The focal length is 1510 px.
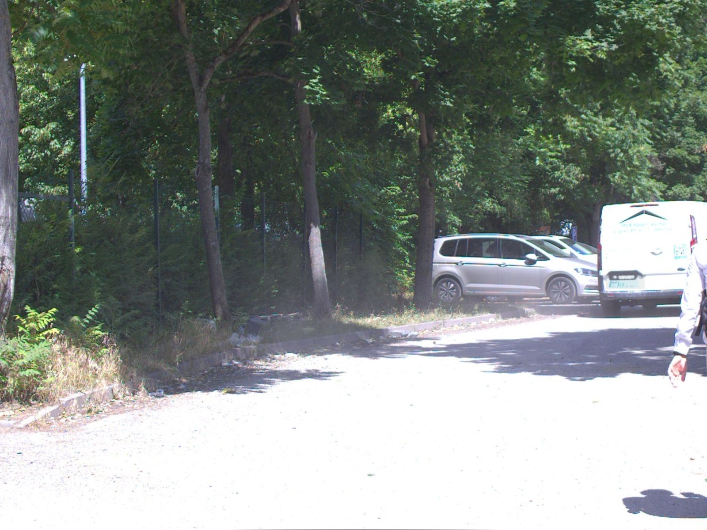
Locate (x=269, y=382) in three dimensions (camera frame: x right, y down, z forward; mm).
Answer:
(-860, 1203, 15550)

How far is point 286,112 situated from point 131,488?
56.1 feet

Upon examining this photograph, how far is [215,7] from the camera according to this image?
67.7ft

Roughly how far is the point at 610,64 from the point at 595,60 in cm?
26

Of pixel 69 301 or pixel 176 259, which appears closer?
pixel 69 301

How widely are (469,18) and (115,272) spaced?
27.9ft

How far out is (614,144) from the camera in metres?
44.1

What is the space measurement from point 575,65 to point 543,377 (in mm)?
11697

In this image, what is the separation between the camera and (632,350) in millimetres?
18871

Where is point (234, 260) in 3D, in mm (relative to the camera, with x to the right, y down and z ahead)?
(-1695, -60, 21652)

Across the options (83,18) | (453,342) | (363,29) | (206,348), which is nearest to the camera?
(83,18)

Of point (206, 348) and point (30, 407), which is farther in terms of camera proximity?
point (206, 348)

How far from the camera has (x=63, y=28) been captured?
14.1m

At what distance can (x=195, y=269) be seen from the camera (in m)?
19.7

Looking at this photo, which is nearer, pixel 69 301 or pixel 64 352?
pixel 64 352

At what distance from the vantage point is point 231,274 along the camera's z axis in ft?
62.4

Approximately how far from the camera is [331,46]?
2481cm

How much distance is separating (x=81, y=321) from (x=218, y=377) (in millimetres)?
2548

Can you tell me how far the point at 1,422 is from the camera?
471 inches

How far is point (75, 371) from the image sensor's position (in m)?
13.0

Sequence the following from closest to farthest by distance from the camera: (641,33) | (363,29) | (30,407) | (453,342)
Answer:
(30,407) → (453,342) → (363,29) → (641,33)

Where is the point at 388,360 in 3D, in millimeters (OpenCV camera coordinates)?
(410, 1129, 17981)

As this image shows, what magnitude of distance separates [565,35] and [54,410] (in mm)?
15212
